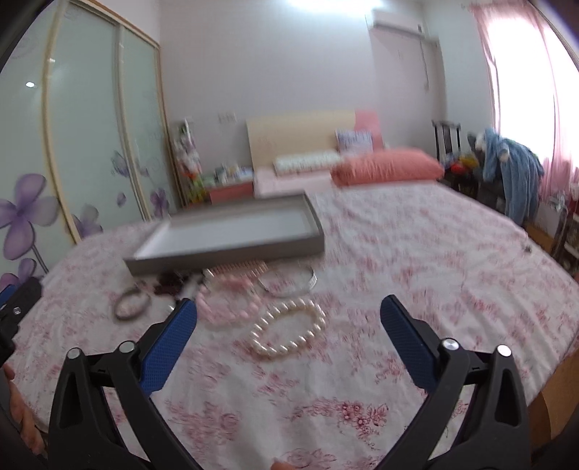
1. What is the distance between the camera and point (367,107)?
The camera sees point (367,107) at a depth of 215.5 centimetres.
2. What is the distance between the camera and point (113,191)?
The camera sees point (113,191) at a depth of 113.0 centimetres.
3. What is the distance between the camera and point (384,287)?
The camera sees point (384,287) at a depth of 23.1 centimetres.
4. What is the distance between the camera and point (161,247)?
The camera sees point (161,247) at a depth of 38.2 centimetres.
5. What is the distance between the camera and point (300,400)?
The camera sees point (300,400) at a depth of 13.3 centimetres.
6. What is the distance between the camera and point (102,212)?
The camera sees point (102,212) at a depth of 101.2 centimetres.
